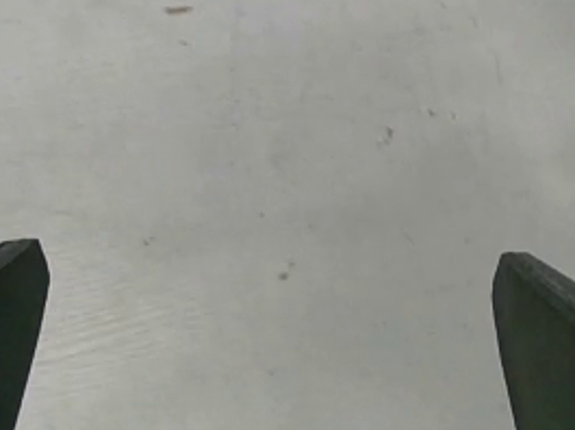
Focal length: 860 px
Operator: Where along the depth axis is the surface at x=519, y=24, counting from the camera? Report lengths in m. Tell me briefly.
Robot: The surface at x=519, y=24 sits 0.425 metres from the camera.
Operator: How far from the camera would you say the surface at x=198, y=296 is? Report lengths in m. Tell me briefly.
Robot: The surface at x=198, y=296 appears at a camera distance of 0.360 metres.
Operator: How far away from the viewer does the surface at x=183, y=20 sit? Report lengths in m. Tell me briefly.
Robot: In camera coordinates, the surface at x=183, y=20 has a depth of 0.389 metres.
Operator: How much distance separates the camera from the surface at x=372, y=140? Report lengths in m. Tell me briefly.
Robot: The surface at x=372, y=140 lies at roughly 0.393 metres from the camera.
